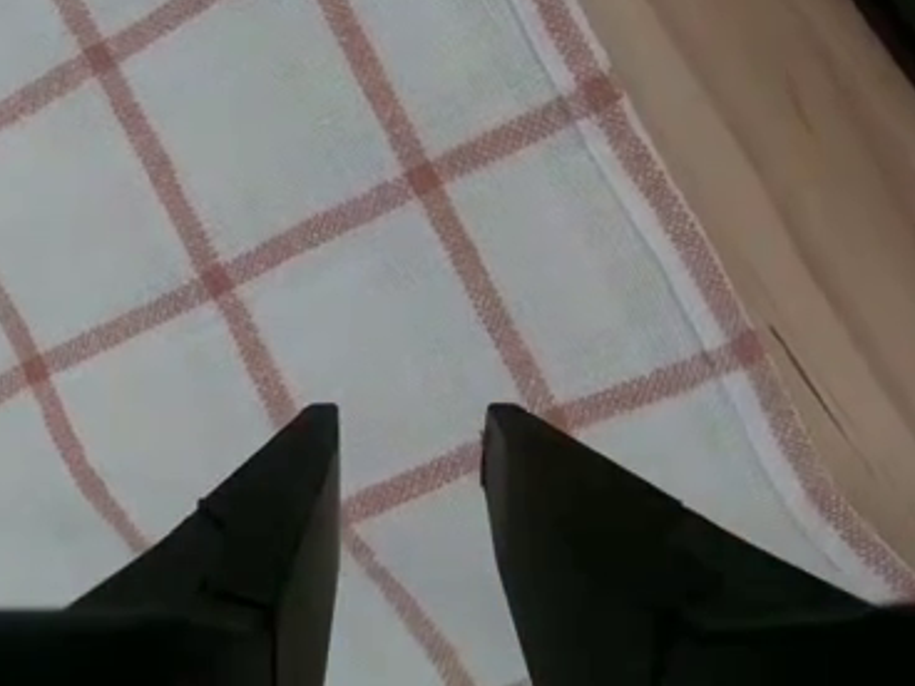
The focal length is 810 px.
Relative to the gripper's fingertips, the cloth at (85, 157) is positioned 3.0 inches left, 0.7 inches up and 4.3 inches forward.
